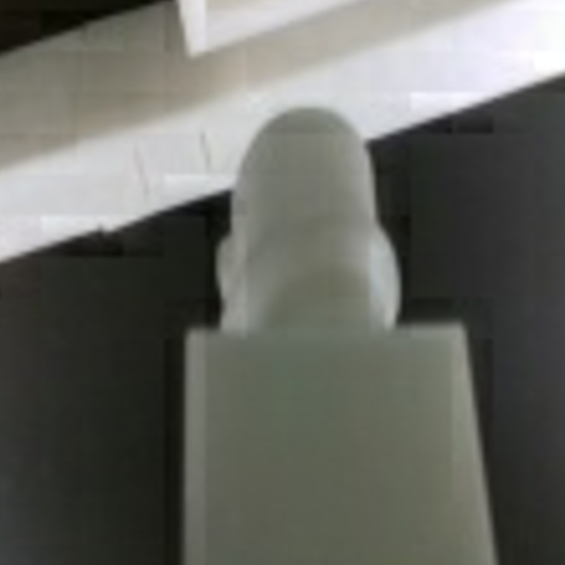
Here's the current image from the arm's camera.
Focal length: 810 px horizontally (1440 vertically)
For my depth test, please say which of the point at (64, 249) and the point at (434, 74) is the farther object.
point at (64, 249)
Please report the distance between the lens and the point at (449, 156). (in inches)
11.7
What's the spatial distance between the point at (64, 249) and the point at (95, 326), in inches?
1.1
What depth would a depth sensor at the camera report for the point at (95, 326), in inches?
12.7
